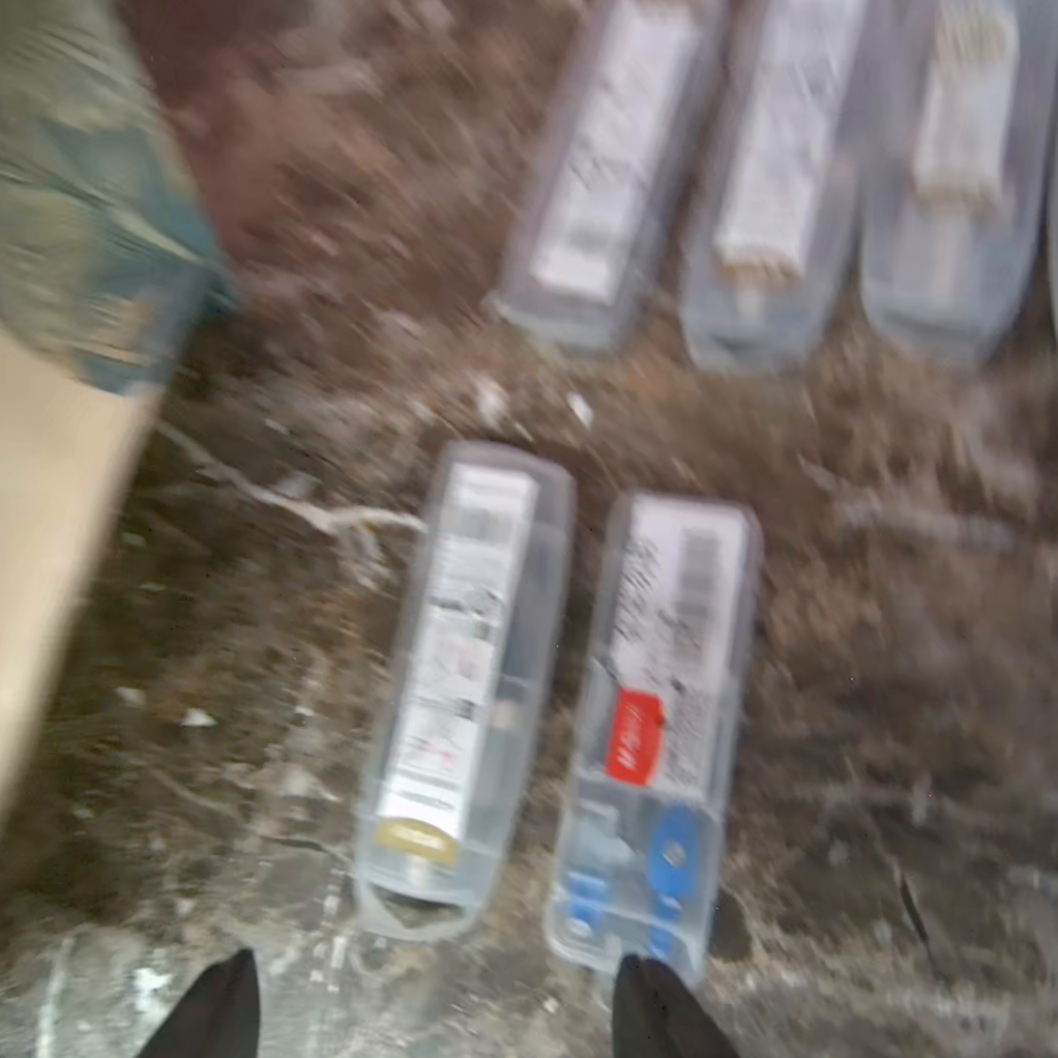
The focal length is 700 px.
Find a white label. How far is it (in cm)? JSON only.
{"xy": [599, 196], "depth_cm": 23.2}
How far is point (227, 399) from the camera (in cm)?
26.5
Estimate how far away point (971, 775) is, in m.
0.191
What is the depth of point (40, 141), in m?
0.184
